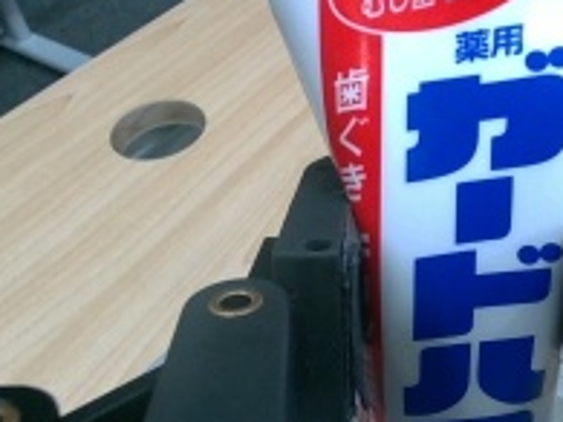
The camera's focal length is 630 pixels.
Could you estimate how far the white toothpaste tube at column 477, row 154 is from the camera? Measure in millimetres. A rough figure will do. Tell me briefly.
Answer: Depth: 80 millimeters.
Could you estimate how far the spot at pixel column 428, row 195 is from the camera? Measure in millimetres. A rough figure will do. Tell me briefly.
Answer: Depth: 84 millimeters.
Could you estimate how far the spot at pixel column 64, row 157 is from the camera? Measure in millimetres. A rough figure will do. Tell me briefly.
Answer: Depth: 346 millimeters.
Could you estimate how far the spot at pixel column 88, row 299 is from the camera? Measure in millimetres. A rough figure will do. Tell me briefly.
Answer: Depth: 280 millimeters.
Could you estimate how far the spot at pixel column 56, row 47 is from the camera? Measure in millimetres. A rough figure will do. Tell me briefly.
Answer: Depth: 1685 millimeters.
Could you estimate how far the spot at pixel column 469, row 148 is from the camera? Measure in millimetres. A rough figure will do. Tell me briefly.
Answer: Depth: 80 millimeters.
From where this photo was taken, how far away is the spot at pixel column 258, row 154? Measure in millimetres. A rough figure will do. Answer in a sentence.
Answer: It's about 325 millimeters away.
